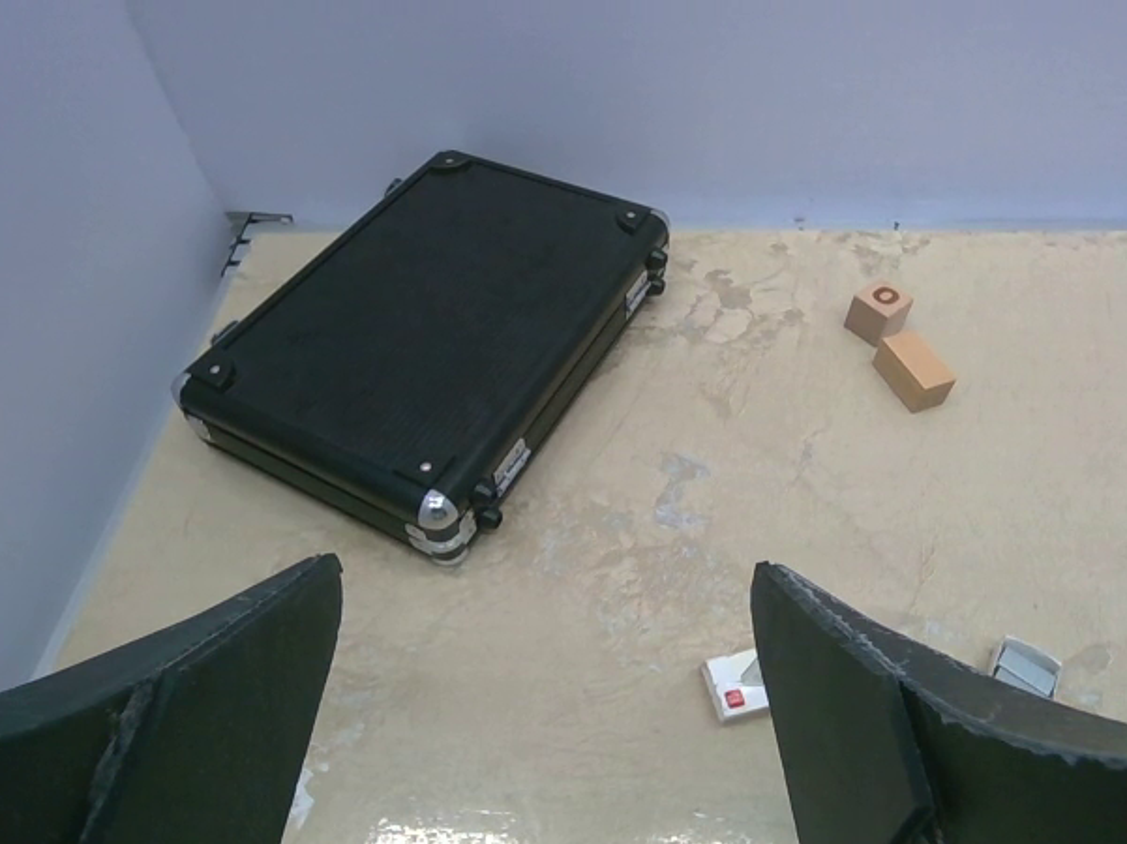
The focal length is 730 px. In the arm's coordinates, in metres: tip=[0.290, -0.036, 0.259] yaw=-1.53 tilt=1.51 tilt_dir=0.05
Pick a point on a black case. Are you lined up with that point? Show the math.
Black case: at (409, 370)
Going straight down, the gripper lands at: (582, 834)
Gap right in the picture ~ -0.101 m
Gap up in the picture ~ 0.238 m
Picture right, in the arm's axes = (cos(yaw), sin(yaw)) = (cos(-1.53), sin(-1.53)) = (0.041, -0.999)
Picture up, in the arm's axes = (-sin(yaw), cos(yaw)) = (0.999, 0.041)
Move = gap right * picture right + gap up * picture up = -0.101 * (0.041, -0.999) + 0.238 * (0.999, 0.041) = (0.234, 0.111) m
Goal = tip + move = (0.290, -0.036) + (0.234, 0.111) = (0.524, 0.075) m
Length of the move = sqrt(0.234**2 + 0.111**2) = 0.259 m
Lined up (within 0.02 m)? 0.259 >= 0.02, so no
